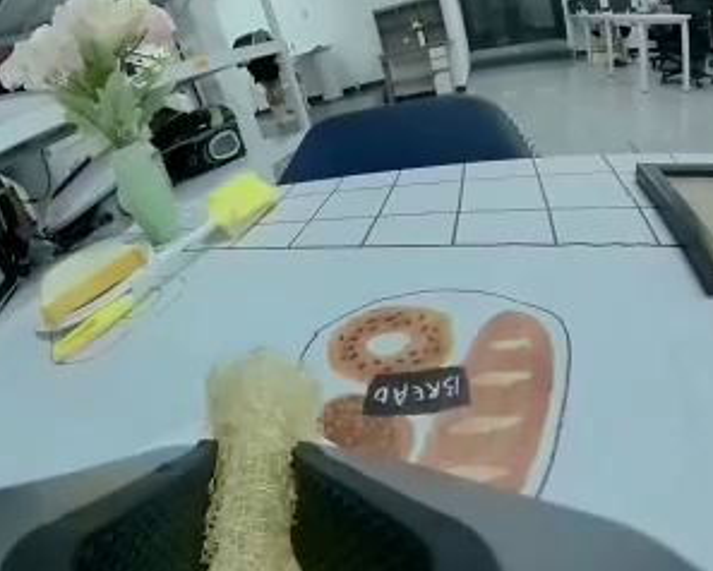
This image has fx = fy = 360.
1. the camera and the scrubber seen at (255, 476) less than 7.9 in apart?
yep
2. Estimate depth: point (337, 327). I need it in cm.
roughly 21.8 cm
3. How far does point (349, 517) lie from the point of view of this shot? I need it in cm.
roughly 7.6 cm
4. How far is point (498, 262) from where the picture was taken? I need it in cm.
roughly 23.7 cm
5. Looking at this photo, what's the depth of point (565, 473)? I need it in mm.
roughly 125 mm
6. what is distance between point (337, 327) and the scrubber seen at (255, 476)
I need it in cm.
roughly 12.8 cm
